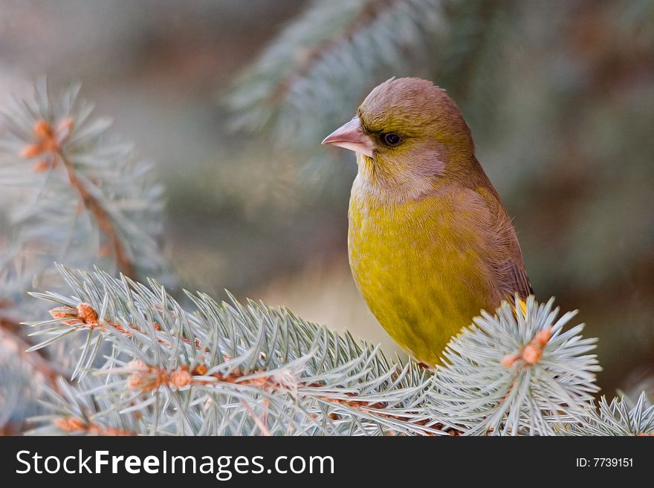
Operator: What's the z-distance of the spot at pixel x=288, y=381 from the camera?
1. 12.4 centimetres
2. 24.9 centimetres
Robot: 2
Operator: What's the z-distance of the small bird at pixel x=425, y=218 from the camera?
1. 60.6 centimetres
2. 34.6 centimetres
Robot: 2
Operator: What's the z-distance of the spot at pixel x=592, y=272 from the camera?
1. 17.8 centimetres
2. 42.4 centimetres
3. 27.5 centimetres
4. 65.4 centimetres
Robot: 2
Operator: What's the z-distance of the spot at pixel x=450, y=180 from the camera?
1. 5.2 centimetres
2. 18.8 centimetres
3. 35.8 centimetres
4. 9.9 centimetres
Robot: 3
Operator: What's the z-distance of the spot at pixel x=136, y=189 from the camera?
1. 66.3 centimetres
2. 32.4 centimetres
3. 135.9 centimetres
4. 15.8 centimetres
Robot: 2
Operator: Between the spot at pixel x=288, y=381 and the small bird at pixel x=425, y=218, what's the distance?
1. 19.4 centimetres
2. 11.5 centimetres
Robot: 2
